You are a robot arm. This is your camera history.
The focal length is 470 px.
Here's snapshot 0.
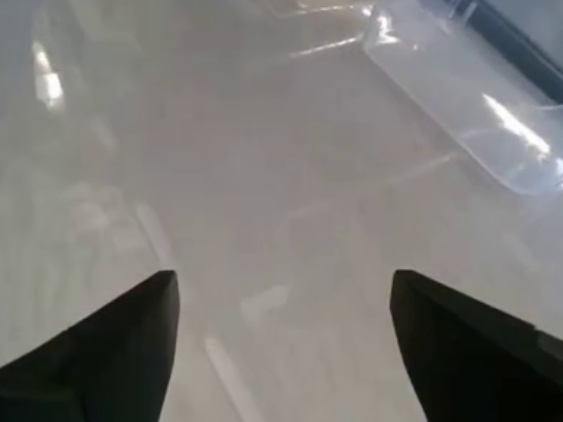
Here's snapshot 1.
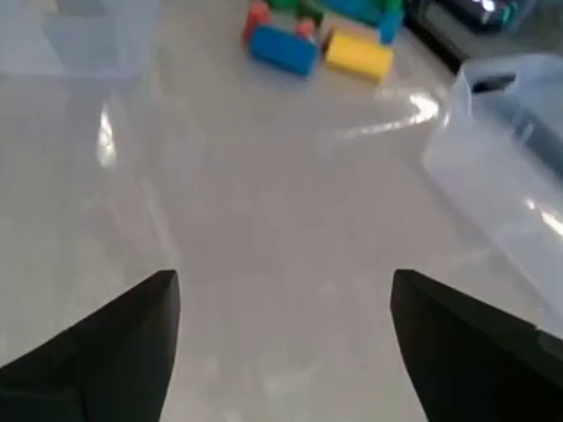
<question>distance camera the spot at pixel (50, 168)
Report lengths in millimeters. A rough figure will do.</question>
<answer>Around 301 millimeters.</answer>
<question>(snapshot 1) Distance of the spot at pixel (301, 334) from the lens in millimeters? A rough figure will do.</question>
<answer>The camera is 271 millimeters from the spot at pixel (301, 334).</answer>
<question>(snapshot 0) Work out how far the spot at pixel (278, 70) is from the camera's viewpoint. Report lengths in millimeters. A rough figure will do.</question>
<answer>I'd say 351 millimeters.</answer>
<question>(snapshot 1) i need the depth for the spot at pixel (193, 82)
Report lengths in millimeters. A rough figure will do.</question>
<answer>About 412 millimeters from the camera.</answer>
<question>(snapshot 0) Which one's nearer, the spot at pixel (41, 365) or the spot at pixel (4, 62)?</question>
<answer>That's the spot at pixel (41, 365).</answer>
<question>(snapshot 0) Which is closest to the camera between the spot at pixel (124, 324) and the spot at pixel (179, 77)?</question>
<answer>The spot at pixel (124, 324) is the nearer one.</answer>
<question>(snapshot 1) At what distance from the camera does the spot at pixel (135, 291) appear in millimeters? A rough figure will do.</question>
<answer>Approximately 91 millimeters.</answer>
